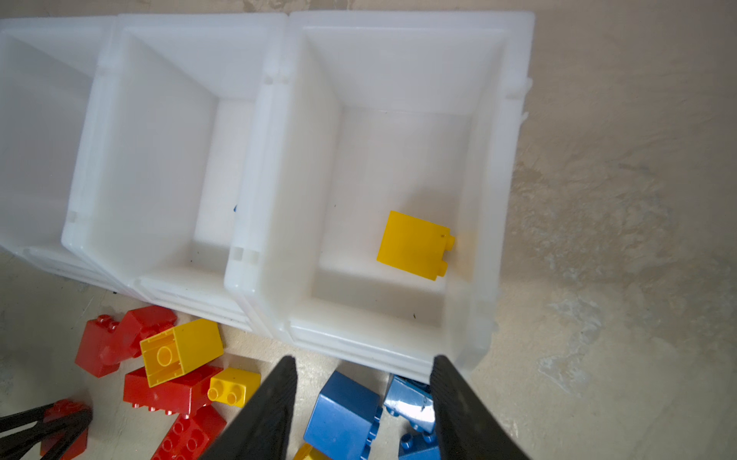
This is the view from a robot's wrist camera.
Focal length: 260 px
> Which side of the yellow lego @ (187, 345), left or right in the camera view, faces away from the blue brick @ (341, 430)?
left
> To drag a cursor across this photo from the yellow lego @ (187, 345) to the blue brick @ (341, 430), which way would you move the mouse, right or left?
right
